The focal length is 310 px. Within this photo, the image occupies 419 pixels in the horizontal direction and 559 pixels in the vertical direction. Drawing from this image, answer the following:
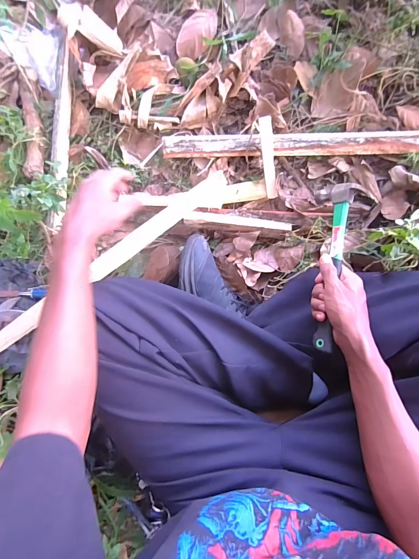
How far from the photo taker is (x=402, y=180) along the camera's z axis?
575 millimetres

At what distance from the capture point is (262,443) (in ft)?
1.47

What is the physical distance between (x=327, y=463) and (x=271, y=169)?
1.674ft

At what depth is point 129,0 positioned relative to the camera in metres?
0.66

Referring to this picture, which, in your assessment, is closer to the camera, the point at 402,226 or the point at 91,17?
the point at 402,226

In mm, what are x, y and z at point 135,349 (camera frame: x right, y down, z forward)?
(-103, 98, 432)

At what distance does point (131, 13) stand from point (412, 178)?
0.69 metres

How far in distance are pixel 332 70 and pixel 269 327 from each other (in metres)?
0.51

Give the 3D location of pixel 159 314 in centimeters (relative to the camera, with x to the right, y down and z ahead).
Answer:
(-7.6, 5.3, 47.4)

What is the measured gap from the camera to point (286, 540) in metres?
0.33

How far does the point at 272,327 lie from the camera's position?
53.8 cm

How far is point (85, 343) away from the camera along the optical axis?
0.38 metres

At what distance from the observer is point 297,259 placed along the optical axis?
0.56 metres

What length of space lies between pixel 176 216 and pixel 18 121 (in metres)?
0.42

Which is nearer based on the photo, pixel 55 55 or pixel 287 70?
pixel 287 70

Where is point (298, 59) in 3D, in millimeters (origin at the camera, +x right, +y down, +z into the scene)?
(187, -461, 650)

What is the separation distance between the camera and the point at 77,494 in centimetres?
28.3

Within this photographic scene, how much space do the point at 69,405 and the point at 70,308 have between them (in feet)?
0.36

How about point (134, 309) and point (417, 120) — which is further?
point (417, 120)

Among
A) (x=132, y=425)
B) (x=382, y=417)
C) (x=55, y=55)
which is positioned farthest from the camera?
(x=55, y=55)

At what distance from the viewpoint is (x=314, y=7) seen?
0.65m

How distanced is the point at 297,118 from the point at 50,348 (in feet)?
2.01

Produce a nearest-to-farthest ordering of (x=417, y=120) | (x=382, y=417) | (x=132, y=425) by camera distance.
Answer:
(x=382, y=417), (x=132, y=425), (x=417, y=120)
